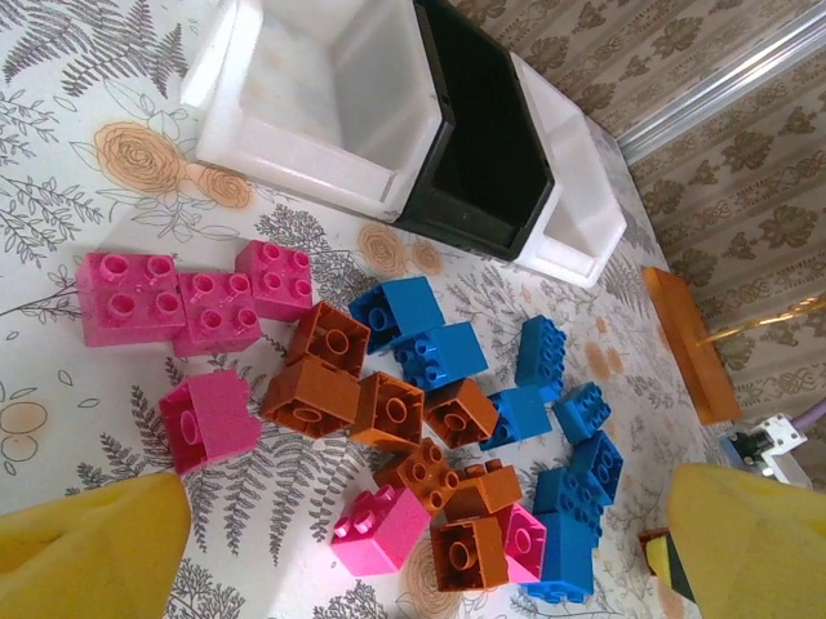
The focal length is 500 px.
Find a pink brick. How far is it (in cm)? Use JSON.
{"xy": [211, 426], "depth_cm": 17.9}
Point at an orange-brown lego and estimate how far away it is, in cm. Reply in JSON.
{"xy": [460, 413], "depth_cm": 28.2}
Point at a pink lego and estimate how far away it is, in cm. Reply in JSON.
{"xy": [374, 538], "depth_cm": 20.5}
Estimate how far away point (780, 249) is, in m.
0.73
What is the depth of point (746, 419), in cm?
72.7
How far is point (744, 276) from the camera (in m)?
0.76
